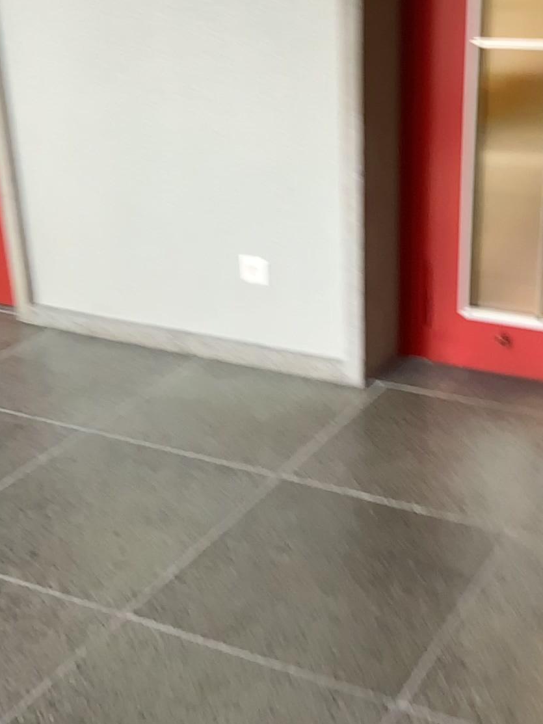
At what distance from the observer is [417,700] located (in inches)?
81.1

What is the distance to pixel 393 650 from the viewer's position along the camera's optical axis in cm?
220

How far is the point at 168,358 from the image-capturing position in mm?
3713

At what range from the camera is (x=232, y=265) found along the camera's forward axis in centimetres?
358

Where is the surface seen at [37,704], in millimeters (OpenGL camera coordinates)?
(-463, -681, -2113)

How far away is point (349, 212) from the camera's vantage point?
3261 millimetres

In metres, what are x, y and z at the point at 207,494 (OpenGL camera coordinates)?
(-0.17, -0.36, -2.85)

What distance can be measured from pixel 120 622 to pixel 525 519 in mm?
1050

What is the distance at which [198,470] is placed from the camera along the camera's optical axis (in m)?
2.97

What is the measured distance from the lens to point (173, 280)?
12.3ft

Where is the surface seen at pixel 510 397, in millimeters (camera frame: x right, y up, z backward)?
(773, -115, -3328)

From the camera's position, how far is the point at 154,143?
11.7 feet

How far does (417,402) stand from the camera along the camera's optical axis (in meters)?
3.32

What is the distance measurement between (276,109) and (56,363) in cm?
119

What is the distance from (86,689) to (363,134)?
6.00 feet

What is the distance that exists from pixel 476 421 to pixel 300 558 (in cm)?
90
